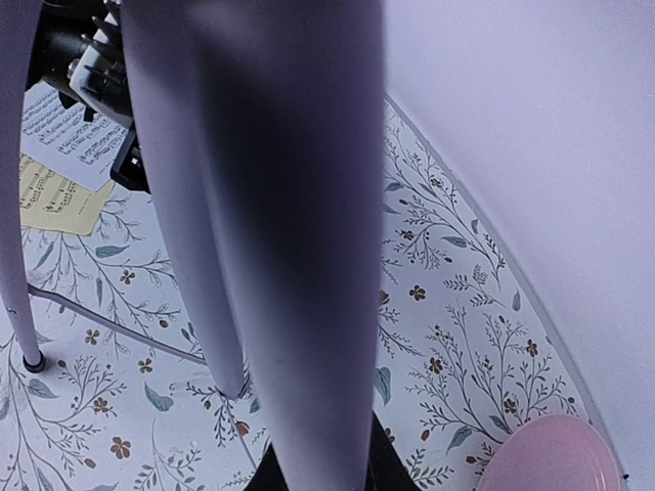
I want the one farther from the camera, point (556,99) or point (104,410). point (556,99)
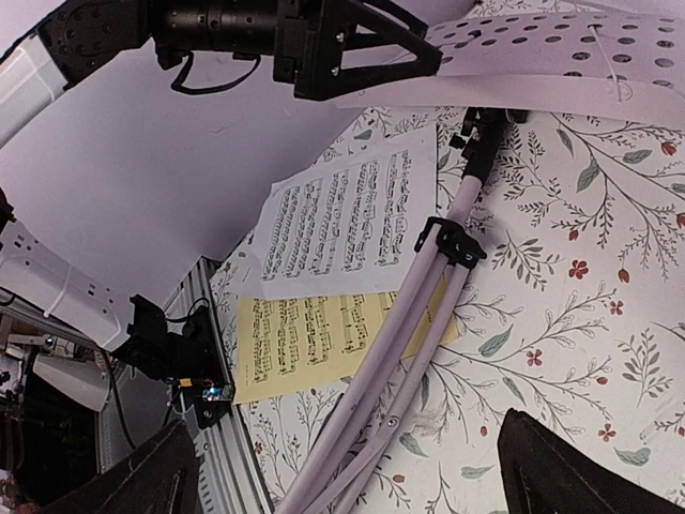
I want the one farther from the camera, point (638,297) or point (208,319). point (208,319)
